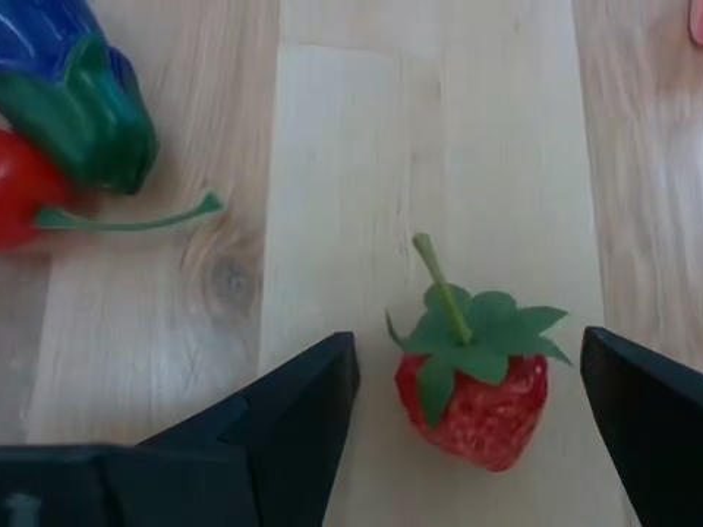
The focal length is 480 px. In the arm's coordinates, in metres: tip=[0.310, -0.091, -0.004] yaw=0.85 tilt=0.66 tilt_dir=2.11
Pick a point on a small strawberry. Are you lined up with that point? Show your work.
Small strawberry: pixel (472, 371)
Where the gripper would land if it went straight down: (464, 350)
Error right in the picture ≈ -0.005 m
Error up in the picture ≈ -0.005 m
Picture right, in the arm's axes = (cos(yaw), sin(yaw)) = (cos(0.85), sin(0.85)) = (0.660, 0.751)
Picture up, in the arm's axes = (-sin(yaw), cos(yaw)) = (-0.751, 0.660)
Move = error right × picture right + error up × picture up = -0.005 × (0.660, 0.751) + (-0.005) × (-0.751, 0.660) = (0.000, -0.007) m
New position = tip + move = (0.310, -0.091) + (0.000, -0.007) = (0.310, -0.098) m
Length of the move = √(0.000² + (-0.007)²) = 0.007 m
Lined up (within 0.02 m)? 0.007 < 0.02, so yes
